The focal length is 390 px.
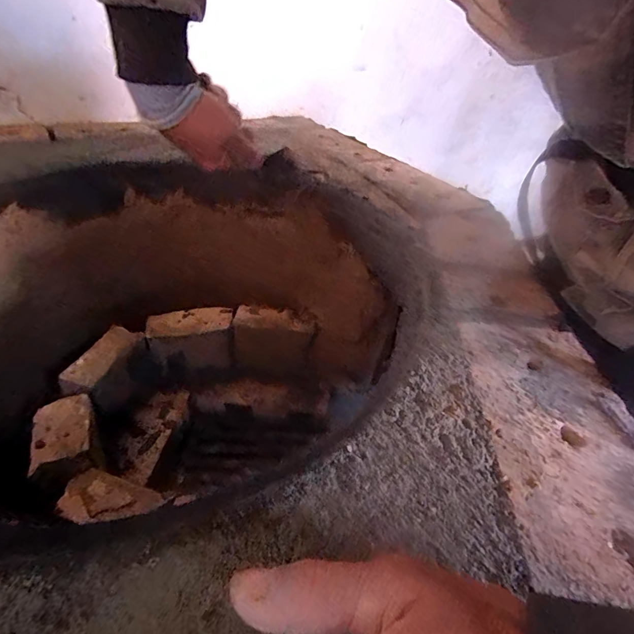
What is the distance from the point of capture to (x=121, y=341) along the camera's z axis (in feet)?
1.92

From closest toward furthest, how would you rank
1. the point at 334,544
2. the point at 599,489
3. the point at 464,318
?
the point at 334,544, the point at 599,489, the point at 464,318

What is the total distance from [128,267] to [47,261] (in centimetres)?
12.0

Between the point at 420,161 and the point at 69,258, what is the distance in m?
1.11

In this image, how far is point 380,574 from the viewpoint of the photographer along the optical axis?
144mm

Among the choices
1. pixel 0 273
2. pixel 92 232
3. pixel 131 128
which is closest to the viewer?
pixel 0 273

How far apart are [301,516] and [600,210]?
0.33 meters

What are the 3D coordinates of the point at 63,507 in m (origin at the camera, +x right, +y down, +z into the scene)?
(-0.250, 0.188, 0.383)

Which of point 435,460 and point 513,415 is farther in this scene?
point 513,415

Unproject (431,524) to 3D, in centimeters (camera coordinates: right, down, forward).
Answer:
(5.9, 10.8, 20.2)

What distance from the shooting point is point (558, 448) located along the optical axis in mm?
250

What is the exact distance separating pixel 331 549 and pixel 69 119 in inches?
34.27

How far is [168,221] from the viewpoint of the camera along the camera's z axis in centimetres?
65.0

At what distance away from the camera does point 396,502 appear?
0.21 m

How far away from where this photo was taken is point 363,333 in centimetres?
58.1

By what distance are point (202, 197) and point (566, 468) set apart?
1.905 ft

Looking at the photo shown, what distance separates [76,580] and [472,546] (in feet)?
0.60

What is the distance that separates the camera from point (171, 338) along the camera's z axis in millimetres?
620

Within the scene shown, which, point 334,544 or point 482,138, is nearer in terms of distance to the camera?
point 334,544

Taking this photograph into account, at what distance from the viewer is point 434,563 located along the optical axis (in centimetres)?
18.7

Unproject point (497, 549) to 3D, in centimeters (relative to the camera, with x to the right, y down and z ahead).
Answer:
(9.1, 11.7, 19.6)

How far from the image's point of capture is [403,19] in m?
1.02
